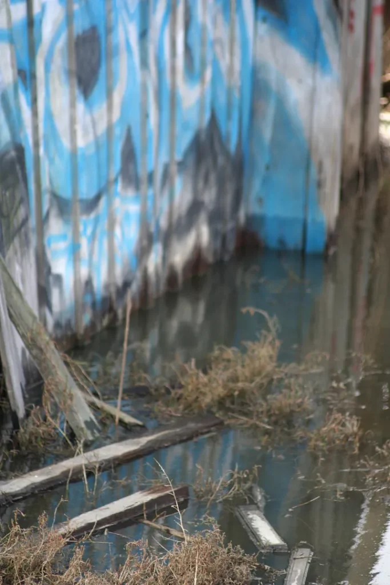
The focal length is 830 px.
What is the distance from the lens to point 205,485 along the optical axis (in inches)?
147

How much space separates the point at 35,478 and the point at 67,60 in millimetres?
2534

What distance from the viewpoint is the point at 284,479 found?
3.88m

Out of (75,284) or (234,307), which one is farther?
(234,307)

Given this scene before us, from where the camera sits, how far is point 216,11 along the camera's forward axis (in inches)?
265

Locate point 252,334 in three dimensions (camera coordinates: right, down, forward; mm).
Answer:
(399, 290, 5711)

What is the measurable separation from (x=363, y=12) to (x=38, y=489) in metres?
6.44

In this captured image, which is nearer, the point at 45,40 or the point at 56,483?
the point at 56,483

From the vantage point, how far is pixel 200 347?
554cm

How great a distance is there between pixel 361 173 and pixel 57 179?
5736 mm

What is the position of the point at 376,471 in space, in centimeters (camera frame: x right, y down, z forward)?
(86, 85, 390)

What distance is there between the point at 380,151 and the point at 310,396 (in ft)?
24.1

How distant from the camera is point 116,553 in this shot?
3.25 m

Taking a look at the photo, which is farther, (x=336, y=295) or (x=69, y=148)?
(x=336, y=295)

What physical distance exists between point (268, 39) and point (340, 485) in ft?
15.6

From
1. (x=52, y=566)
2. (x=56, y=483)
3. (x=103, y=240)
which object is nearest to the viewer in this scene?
(x=52, y=566)

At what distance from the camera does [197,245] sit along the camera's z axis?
6914 mm

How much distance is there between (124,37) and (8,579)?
375 centimetres

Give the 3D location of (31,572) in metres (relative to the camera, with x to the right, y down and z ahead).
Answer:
(-0.58, 0.99, 2.93)

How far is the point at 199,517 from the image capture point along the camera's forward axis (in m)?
3.53

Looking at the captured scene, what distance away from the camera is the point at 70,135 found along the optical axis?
16.6 feet

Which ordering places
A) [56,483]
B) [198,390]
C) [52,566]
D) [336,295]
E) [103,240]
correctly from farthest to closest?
[336,295]
[103,240]
[198,390]
[56,483]
[52,566]

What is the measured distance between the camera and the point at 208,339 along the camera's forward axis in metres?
5.68
